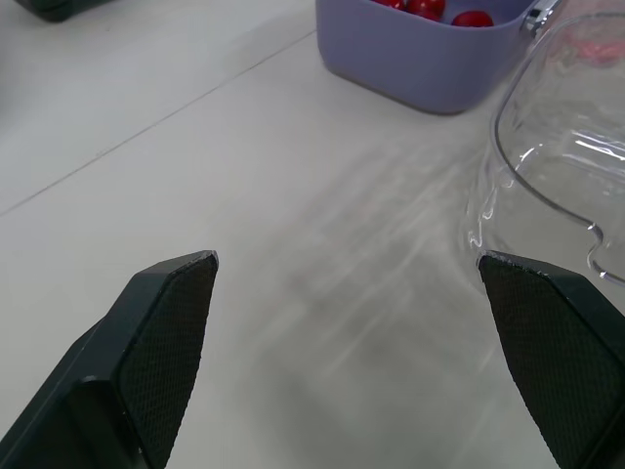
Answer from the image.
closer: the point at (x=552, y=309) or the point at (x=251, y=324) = the point at (x=552, y=309)
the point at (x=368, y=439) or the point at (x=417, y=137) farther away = the point at (x=417, y=137)
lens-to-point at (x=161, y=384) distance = 6.7 centimetres
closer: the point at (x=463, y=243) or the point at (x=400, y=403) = the point at (x=400, y=403)
